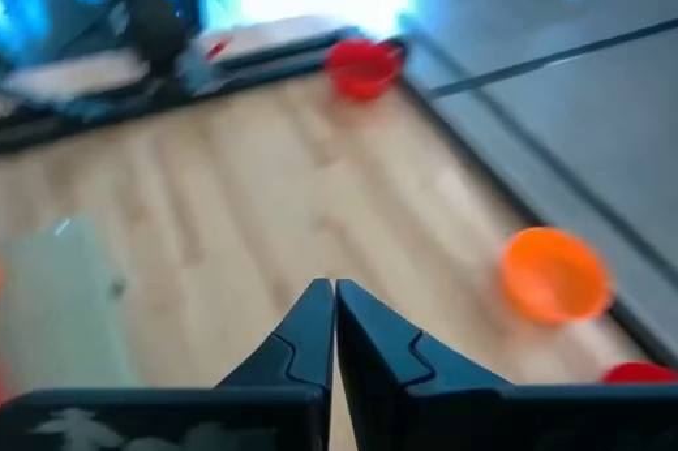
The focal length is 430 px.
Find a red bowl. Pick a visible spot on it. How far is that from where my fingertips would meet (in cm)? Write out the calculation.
Where the fingertips would meet: at (343, 301), depth ≈ 10.9 cm
Red bowl: at (363, 64), depth ≈ 73.6 cm
Ahead = object depth - fingertip depth = 73.6 - 10.9 = 62.7 cm
Right of the fingertips ≈ 9.5 cm
Down from the fingertips ≈ -30.4 cm
Distance = √(ahead² + right² + down²) = √(62.7² + 9.5² + (-30.4)²) = 70.3 cm
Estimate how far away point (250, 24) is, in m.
0.811
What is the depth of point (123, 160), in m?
0.616
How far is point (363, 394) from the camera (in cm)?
8.5
